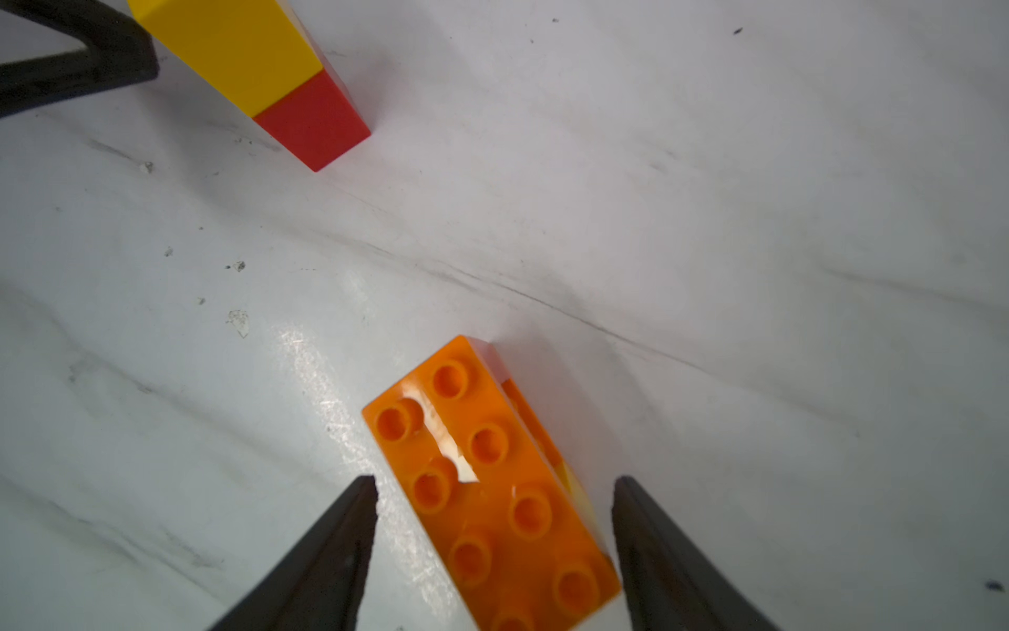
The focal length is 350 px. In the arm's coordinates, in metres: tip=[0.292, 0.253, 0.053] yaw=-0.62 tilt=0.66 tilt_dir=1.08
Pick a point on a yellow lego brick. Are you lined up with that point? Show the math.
Yellow lego brick: pixel (239, 40)
Where the gripper would land if lowered straight down: (495, 503)
Error right in the image ~ -0.076 m
Error up in the image ~ 0.122 m
Image right, in the arm's axes = (cos(yaw), sin(yaw)) = (cos(-0.62), sin(-0.62)) = (0.814, -0.581)
Image up, in the arm's axes = (-sin(yaw), cos(yaw)) = (0.581, 0.814)
Move = error right * image right + error up * image up = -0.076 * (0.814, -0.581) + 0.122 * (0.581, 0.814) = (0.009, 0.143) m
Goal = tip + move = (0.292, 0.253) + (0.009, 0.143) = (0.301, 0.396) m
Length of the move = sqrt(0.009**2 + 0.143**2) = 0.143 m
Lined up (within 0.02 m)? 0.143 >= 0.02, so no
